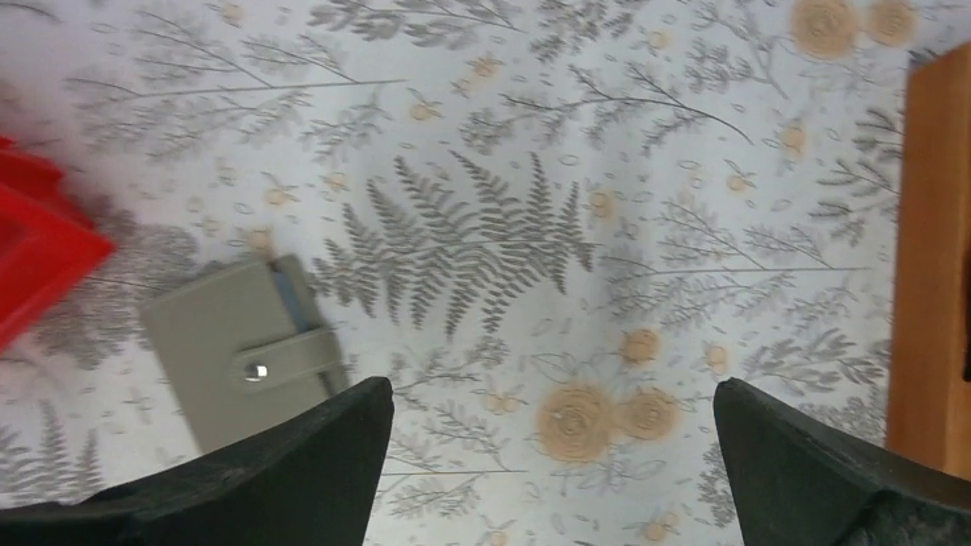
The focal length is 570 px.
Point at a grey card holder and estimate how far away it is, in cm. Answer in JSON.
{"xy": [240, 335], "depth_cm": 29.1}
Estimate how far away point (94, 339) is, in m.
0.29
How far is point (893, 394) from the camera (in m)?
0.33
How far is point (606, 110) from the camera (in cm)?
31.1
